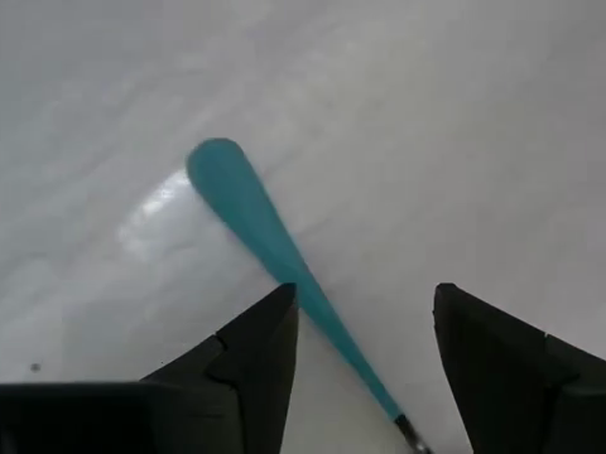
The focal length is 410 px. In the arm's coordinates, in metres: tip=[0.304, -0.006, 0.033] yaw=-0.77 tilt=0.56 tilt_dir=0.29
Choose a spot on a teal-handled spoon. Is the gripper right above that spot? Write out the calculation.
Teal-handled spoon: at (280, 257)
Where the gripper would land: (329, 299)
Offset right in the picture: about -0.017 m
Offset up in the picture: about 0.014 m
Picture right, in the arm's axes = (cos(yaw), sin(yaw)) = (cos(-0.77), sin(-0.77)) = (0.718, -0.696)
Picture up, in the arm's axes = (-sin(yaw), cos(yaw)) = (0.696, 0.718)
Move = offset right * picture right + offset up * picture up = -0.017 * (0.718, -0.696) + 0.014 * (0.696, 0.718) = (-0.002, 0.022) m
Goal = tip + move = (0.304, -0.006) + (-0.002, 0.022) = (0.302, 0.016) m
Distance to move = sqrt((-0.002)^2 + 0.022^2) = 0.022 m
Lined up (within 0.02 m)? 0.022 >= 0.02, so no
